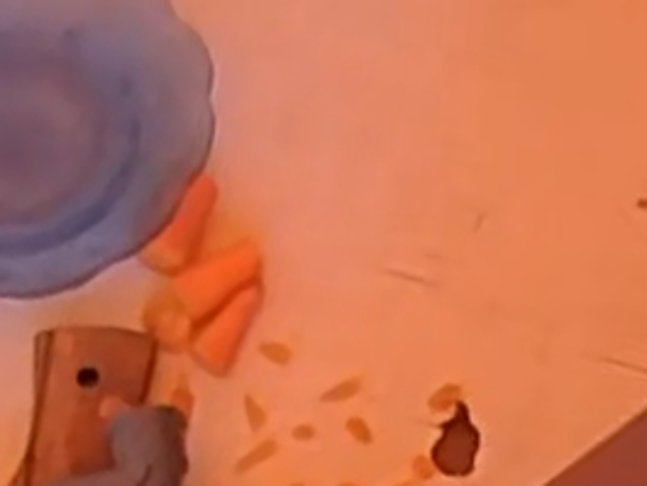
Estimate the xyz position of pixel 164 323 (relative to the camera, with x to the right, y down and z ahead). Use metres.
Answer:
(-0.069, 0.035, 0.702)

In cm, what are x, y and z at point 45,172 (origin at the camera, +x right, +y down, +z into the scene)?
(-12.7, -3.2, 73.7)

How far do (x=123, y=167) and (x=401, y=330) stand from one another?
0.484 ft

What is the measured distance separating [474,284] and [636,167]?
3.76 inches

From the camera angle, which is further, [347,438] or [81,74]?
[81,74]

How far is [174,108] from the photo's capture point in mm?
744

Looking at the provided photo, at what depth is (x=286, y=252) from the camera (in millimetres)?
721

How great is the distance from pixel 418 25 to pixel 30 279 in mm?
224

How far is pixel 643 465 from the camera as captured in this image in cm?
46.9

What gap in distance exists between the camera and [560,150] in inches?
29.60

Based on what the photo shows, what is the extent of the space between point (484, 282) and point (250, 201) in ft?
0.363

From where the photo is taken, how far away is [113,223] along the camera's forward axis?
72.2cm

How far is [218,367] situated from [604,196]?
19.3 centimetres

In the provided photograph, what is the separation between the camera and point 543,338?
0.709 m

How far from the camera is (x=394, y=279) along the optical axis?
0.721 meters

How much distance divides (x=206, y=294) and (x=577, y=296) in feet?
0.537

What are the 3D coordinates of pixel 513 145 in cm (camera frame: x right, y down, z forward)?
(8.8, -4.5, 75.4)

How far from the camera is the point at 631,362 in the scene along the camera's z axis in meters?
0.701

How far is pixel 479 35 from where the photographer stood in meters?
0.781
